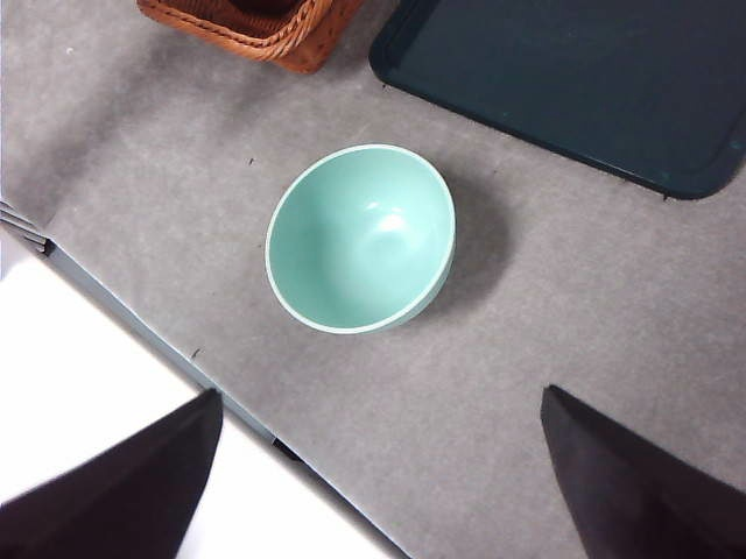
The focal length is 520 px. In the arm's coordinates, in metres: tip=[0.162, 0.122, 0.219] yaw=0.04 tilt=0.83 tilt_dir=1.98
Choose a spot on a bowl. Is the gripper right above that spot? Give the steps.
Bowl: at (360, 238)
Going straight down, the gripper lands at: (510, 458)
Gap right in the picture ≈ -0.088 m
Gap up in the picture ≈ 0.145 m
Picture right, in the arm's axes = (cos(yaw), sin(yaw)) = (cos(0.04), sin(0.04)) = (0.999, 0.040)
Picture up, in the arm's axes = (-sin(yaw), cos(yaw)) = (-0.040, 0.999)
Move = gap right · picture right + gap up · picture up = -0.088 · (0.999, 0.040) + 0.145 · (-0.040, 0.999) = (-0.094, 0.141) m
Target = tip + move = (0.162, 0.122) + (-0.094, 0.141) = (0.068, 0.263) m
Length of the move = √((-0.094)² + 0.141²) = 0.169 m
Lined up (within 0.02 m)? 0.169 ≥ 0.02, so no
